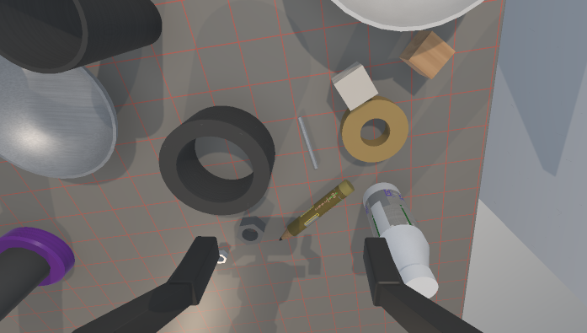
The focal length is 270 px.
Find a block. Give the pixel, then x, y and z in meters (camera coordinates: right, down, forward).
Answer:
(354, 85), at (0.059, -0.077, 0.243)

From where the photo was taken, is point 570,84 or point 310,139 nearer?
point 310,139

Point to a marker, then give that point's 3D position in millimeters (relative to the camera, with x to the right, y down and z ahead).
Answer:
(318, 209), at (33, 52, 330)

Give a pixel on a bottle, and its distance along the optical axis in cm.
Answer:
(400, 236), 24.6 cm

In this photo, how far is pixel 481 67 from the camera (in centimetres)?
25.6

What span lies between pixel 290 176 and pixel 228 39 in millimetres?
164

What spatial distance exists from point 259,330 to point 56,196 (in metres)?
0.359

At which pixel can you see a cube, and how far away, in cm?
[427, 53], 22.6 cm

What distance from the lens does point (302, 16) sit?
245 mm

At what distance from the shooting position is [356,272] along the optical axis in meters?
0.402

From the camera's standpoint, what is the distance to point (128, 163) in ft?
1.091

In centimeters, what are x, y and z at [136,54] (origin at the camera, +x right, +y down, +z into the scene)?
(-15.3, -11.2, 27.2)

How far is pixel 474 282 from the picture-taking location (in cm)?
165.0

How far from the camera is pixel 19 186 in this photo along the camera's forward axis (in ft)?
1.166

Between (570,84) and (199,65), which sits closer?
(199,65)

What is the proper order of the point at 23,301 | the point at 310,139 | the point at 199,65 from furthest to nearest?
the point at 23,301 > the point at 310,139 > the point at 199,65

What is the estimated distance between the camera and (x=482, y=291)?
1.684 m

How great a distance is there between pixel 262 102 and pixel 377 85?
0.124 meters

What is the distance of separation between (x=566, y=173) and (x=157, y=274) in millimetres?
788

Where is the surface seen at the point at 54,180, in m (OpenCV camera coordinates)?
(-0.286, 0.016, 0.349)

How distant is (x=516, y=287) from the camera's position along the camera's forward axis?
165.7 cm

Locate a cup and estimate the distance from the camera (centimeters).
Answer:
(47, 13), 20.1 centimeters
